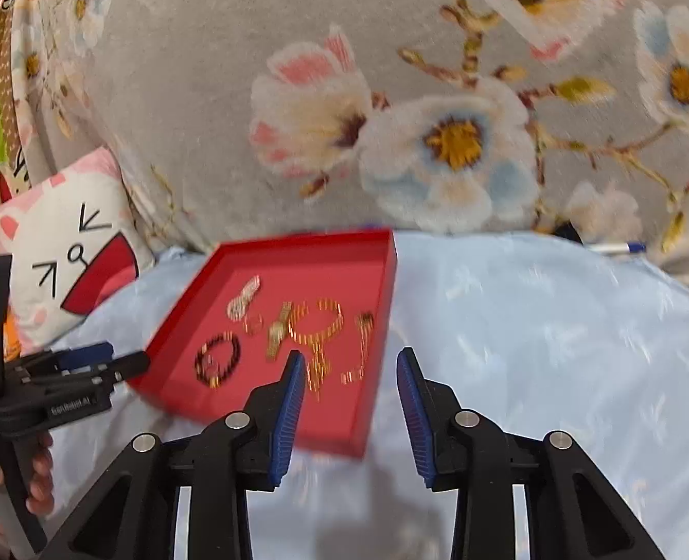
* **measured depth of the surface at (601, 259):** 28.2 cm
* **3D distance between the pen at (617, 247) and the surface at (508, 151):** 20.7 cm
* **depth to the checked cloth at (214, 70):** no checked cloth in view
